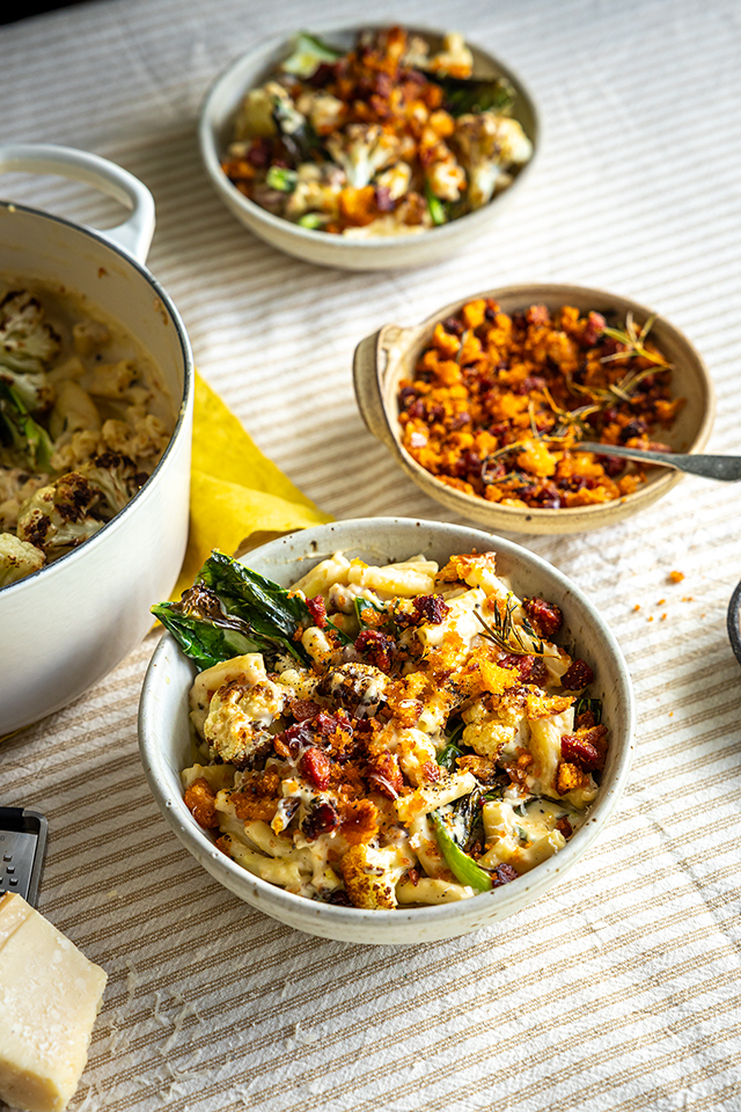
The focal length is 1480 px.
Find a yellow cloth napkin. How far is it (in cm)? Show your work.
Pixel: (234, 490)
Opposite edges: (197, 372), (243, 548)
Apparent size = √((243 - 197)² + (548 - 372)²) = 182 px
Physical size ≈ 7.9 cm
Depth = focal length · physical size / apparent size = 1480 · 7.9 / 182 = 64.2 cm
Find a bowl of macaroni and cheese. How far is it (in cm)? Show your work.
Pixel: (386, 726)
Opposite edges: (139, 719), (632, 733)
Apparent size = √((632 - 139)² + (733 - 719)²) = 493 px
Physical size ≈ 17.4 cm
Depth = focal length · physical size / apparent size = 1480 · 17.4 / 493 = 52.2 cm
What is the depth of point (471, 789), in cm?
51.4
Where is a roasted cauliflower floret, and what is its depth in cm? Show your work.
Pixel: (78, 504)
Opposite edges: (21, 539), (134, 467)
Apparent size = √((134 - 21)² + (539 - 467)²) = 134 px
Physical size ≈ 5.3 cm
Depth = focal length · physical size / apparent size = 1480 · 5.3 / 134 = 58.5 cm
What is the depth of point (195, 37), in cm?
88.4
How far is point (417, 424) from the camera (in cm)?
64.9
